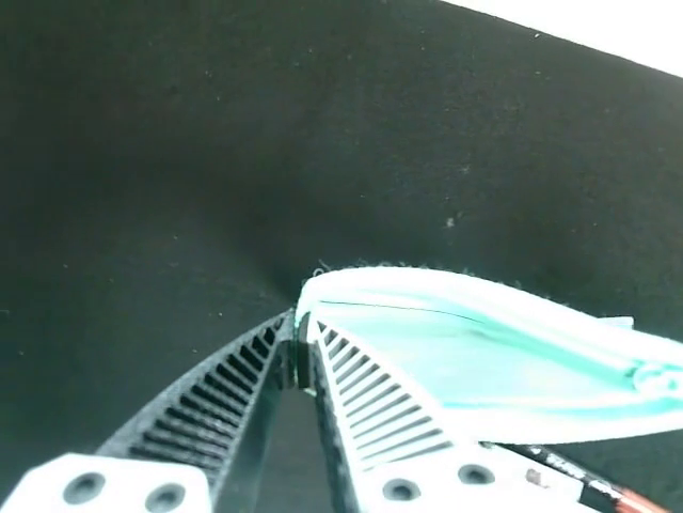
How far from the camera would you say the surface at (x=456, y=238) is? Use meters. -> 0.274m
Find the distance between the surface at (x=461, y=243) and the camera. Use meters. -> 0.275m
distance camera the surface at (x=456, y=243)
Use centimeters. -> 27.4cm
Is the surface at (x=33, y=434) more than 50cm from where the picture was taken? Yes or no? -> No
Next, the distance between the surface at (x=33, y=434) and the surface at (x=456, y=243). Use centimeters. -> 25.1cm
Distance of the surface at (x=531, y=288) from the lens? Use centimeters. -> 27.2cm
